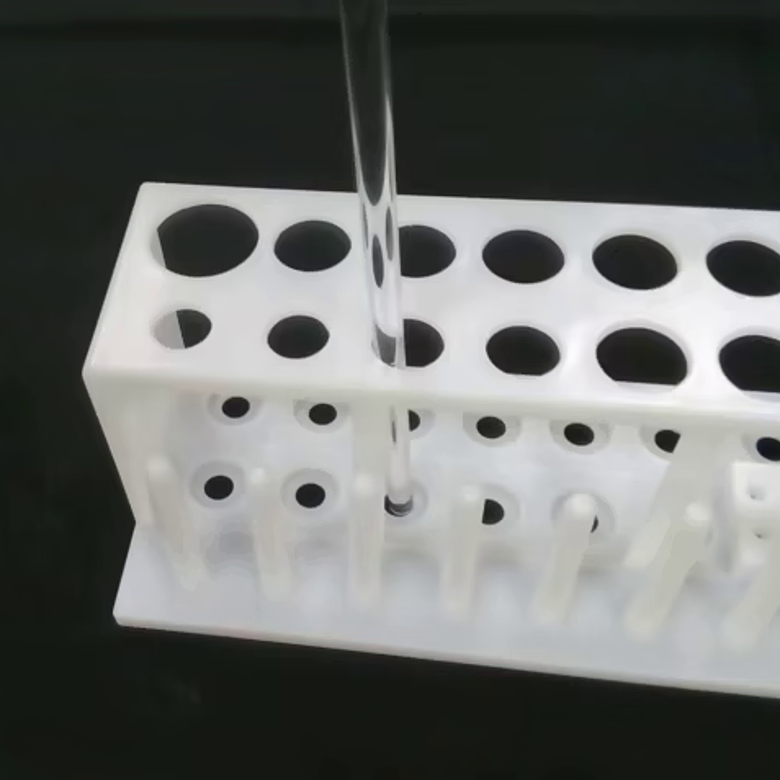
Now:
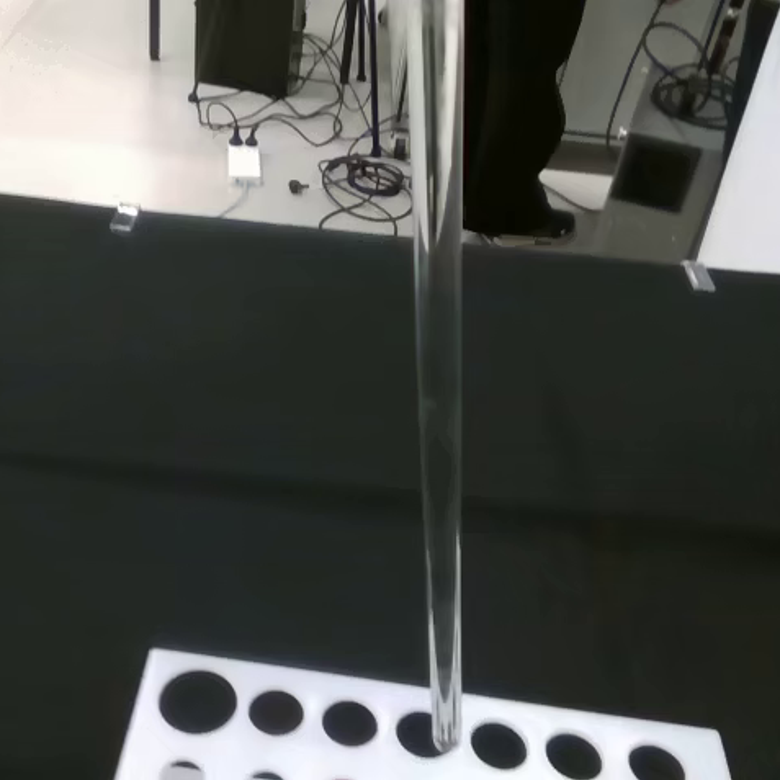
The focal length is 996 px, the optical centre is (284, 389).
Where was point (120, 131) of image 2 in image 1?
out of view
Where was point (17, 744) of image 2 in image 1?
[20, 343]
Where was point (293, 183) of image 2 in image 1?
out of view
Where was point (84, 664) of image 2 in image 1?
[97, 252]
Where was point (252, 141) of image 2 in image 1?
out of view
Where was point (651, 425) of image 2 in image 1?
out of view
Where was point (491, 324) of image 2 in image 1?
out of view
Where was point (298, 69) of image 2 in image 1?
out of view
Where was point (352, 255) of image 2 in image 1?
out of view
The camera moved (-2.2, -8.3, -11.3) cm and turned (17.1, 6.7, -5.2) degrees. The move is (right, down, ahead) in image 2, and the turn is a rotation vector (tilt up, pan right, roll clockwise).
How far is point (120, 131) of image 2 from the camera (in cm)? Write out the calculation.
Same point in image 1: out of view, so can't triangulate
Depth ≈ 276.2 cm
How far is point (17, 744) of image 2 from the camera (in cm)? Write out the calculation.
Same point in image 1: (20, 343)
Lens distortion: small
Without the rotation = (20, 343) rotated by (-17.1, -6.7, 5.2) degrees = (-128, 618)
Disparity in x = -128 − 17 = -145 px
Pixels from centre = -128 − 284 = -412 px
Depth = (focal length × move right − pixels from centre × move ahead) / disparity = (996 × (-2.2) − (-412) × (-11.3)) / (-145) = (-2191.2 − 4655.6) / (-145) = -6846.8 / (-145) = 47.2 cm
